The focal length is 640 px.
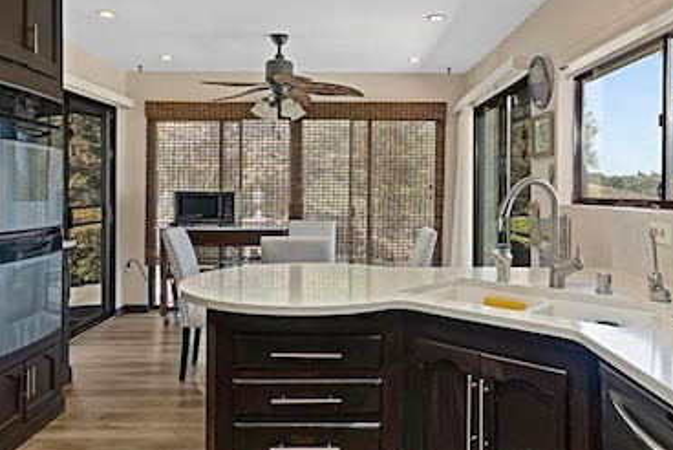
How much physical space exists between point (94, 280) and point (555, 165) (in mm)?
4439

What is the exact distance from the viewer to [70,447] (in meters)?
3.18

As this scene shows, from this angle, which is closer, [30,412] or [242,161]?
[30,412]

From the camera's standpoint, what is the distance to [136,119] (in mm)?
6577

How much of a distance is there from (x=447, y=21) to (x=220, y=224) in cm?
312

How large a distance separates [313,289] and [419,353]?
503 millimetres

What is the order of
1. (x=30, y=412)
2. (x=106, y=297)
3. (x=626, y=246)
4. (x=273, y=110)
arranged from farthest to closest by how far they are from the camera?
(x=106, y=297), (x=273, y=110), (x=30, y=412), (x=626, y=246)

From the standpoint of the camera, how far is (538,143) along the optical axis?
3.94m

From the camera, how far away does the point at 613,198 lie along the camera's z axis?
311cm

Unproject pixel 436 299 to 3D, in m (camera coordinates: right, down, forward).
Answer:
(0.33, 0.24, 2.08)

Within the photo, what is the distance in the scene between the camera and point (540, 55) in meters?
3.90

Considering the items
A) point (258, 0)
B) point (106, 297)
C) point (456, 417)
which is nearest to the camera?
point (456, 417)

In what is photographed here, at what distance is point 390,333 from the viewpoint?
2.08 meters

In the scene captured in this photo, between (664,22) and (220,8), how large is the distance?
2747 millimetres

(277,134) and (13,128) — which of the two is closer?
(13,128)

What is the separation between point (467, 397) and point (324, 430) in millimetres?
490

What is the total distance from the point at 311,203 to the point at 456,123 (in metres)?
1.70

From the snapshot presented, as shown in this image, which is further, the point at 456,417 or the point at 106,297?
the point at 106,297

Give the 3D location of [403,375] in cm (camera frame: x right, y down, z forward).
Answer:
(22, 49, 208)

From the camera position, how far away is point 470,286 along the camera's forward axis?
250cm

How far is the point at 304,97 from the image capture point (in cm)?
503

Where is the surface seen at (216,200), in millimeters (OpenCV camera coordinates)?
(-1191, -254, 6365)

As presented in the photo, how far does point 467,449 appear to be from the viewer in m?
1.90
